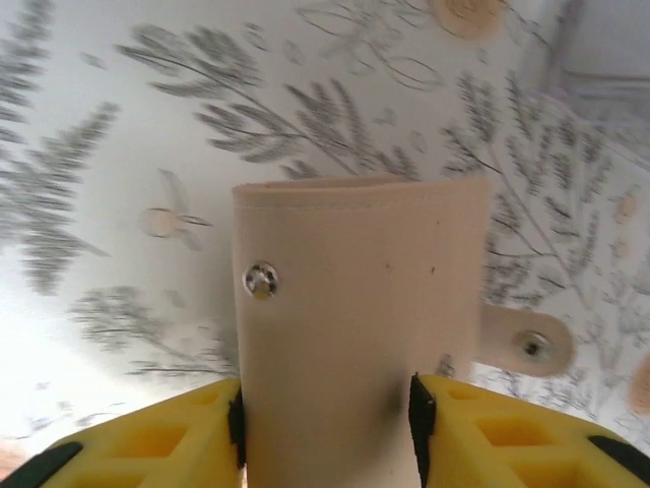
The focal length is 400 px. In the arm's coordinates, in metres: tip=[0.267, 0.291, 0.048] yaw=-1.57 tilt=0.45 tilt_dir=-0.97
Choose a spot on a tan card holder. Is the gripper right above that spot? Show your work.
Tan card holder: pixel (355, 305)
Spot straight below the gripper: (333, 394)
Error right in the image: about 0.001 m
Error up in the image: about 0.026 m
Image right, in the arm's axes = (cos(yaw), sin(yaw)) = (cos(-1.57), sin(-1.57)) = (0.001, -1.000)
Image up, in the arm's axes = (-sin(yaw), cos(yaw)) = (1.000, 0.001)
Move = error right * image right + error up * image up = 0.001 * (0.001, -1.000) + 0.026 * (1.000, 0.001) = (0.026, -0.001) m
Target = tip + move = (0.267, 0.291) + (0.026, -0.001) = (0.293, 0.290) m
Length of the move = sqrt(0.026^2 + (-0.001)^2) = 0.026 m
Lined up (within 0.02 m)? 0.026 >= 0.02, so no
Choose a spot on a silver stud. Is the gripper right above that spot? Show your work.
Silver stud: pixel (261, 280)
Spot straight below the gripper: (333, 394)
Error right in the image: about -0.017 m
Error up in the image: about 0.032 m
Image right, in the arm's axes = (cos(yaw), sin(yaw)) = (cos(-1.57), sin(-1.57)) = (0.001, -1.000)
Image up, in the arm's axes = (-sin(yaw), cos(yaw)) = (1.000, 0.001)
Move = error right * image right + error up * image up = -0.017 * (0.001, -1.000) + 0.032 * (1.000, 0.001) = (0.032, 0.017) m
Target = tip + move = (0.267, 0.291) + (0.032, 0.017) = (0.299, 0.308) m
Length of the move = sqrt(0.032^2 + 0.017^2) = 0.036 m
Lined up (within 0.02 m)? 0.036 >= 0.02, so no
